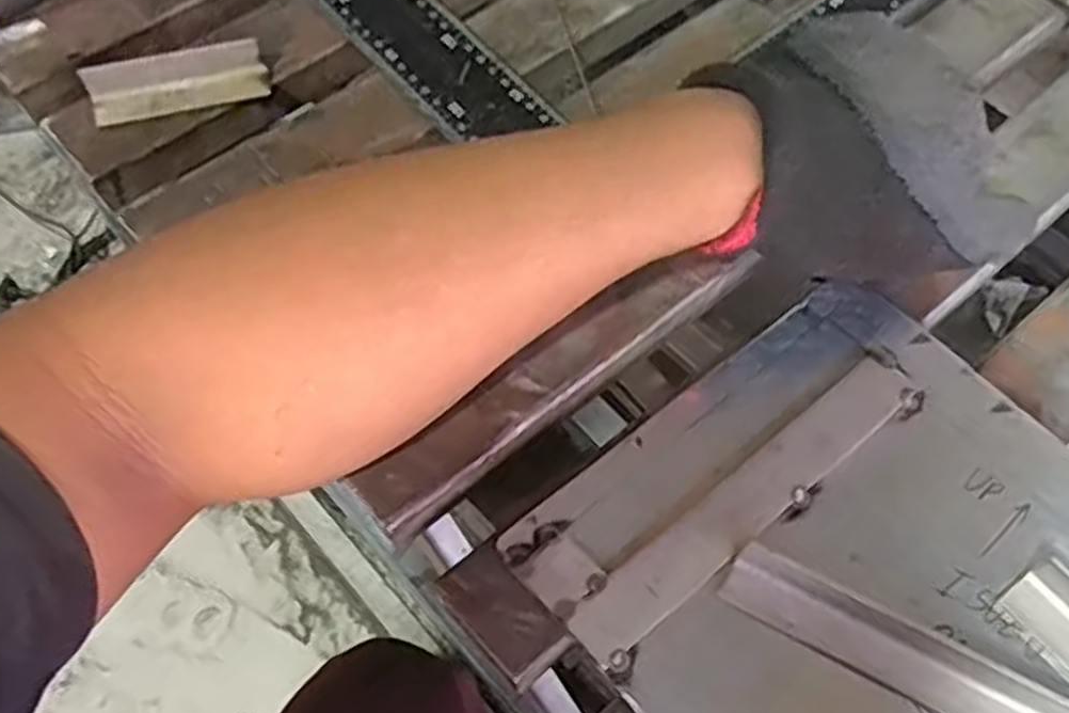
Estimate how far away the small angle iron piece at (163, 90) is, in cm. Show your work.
Edge pixels: (89, 101), (268, 69)
Real span ≈ 8.9 cm
Span in pixels = √((268 - 89)² + (101 - 69)²) = 182 px
Focal length ≈ 850 px
Distance = focal length · real span / span in pixels = 850 · 8.9 / 182 = 41.6 cm
